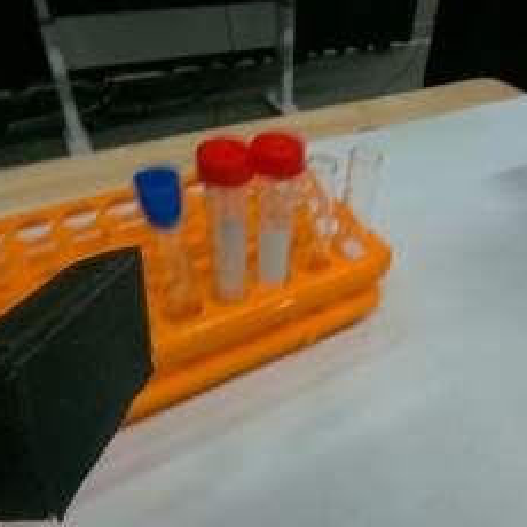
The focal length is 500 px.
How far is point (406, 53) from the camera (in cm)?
253.0
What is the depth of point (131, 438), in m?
0.221
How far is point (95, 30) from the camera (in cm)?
147.3
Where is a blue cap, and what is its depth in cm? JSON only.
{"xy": [154, 179], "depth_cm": 17.3}
